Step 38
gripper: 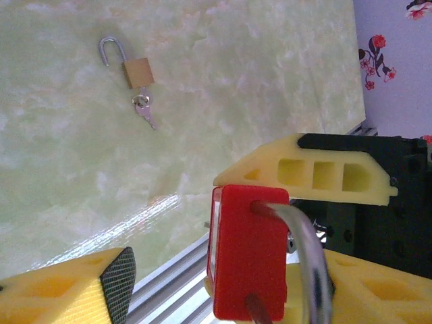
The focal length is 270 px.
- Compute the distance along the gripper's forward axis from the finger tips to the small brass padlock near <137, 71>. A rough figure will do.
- About 186 mm.
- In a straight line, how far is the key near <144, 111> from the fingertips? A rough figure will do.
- About 198 mm.
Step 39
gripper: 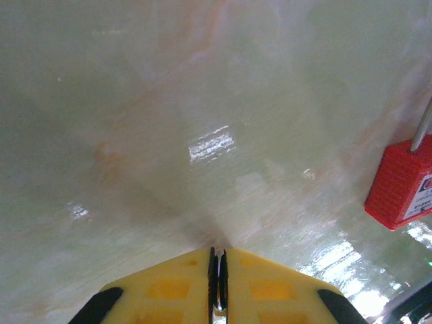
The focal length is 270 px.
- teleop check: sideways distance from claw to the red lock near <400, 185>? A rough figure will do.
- 95 mm to the right.
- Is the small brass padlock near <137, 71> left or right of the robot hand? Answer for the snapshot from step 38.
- Left.
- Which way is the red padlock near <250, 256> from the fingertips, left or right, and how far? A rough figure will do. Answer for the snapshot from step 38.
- 9 mm to the right.
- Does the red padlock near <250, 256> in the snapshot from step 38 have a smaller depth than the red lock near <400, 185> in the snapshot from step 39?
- Yes.
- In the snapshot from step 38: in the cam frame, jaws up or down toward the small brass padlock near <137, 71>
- Up.
